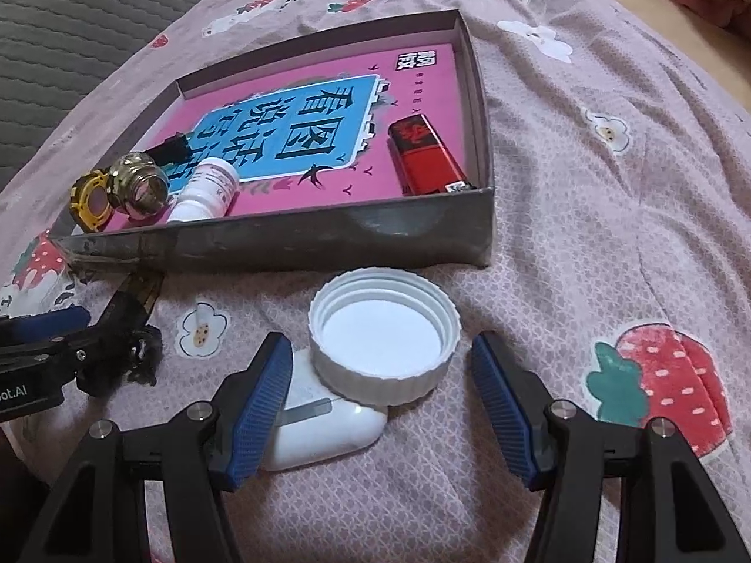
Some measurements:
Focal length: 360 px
<question>Estimate the white round lid @ (386, 331)'s real width, not how big it looks in the image.</question>
<answer>Roughly 46mm.</answer>
<question>How far away does the red-and-black battery sit from the point where this was shot?</question>
<answer>Roughly 149mm.</answer>
<question>Estimate how far from the lens the white round lid @ (386, 331) is.</question>
<answer>Roughly 115mm.</answer>
